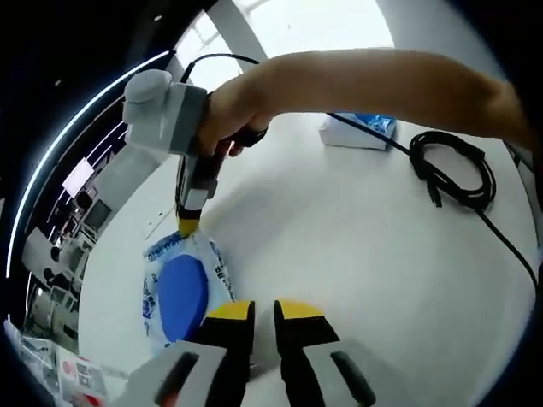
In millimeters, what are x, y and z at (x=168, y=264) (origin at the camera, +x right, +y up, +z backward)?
(-131, -75, -193)

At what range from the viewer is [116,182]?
0.88 meters

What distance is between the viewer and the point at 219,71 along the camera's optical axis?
2.80 metres

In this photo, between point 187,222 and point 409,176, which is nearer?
point 409,176

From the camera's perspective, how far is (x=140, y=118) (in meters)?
0.10

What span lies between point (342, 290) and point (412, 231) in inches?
3.11

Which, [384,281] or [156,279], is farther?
[156,279]

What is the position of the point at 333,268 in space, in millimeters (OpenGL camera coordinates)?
(49, -51, -131)

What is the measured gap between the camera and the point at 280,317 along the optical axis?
8.2cm

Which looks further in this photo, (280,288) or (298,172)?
(298,172)

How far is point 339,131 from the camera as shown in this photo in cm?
22.4

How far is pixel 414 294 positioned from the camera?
8.6 centimetres

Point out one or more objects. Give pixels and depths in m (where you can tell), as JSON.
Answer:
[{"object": "coiled black cable", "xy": [451, 166]}, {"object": "wipes pack", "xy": [182, 290], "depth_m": 0.155}, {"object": "small white-and-blue box", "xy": [362, 132]}]

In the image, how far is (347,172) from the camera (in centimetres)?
20.0

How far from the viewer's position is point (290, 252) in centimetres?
15.8

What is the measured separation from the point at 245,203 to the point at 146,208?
37.8cm

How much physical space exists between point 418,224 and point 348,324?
10.2 centimetres

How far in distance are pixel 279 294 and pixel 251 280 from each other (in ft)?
0.10
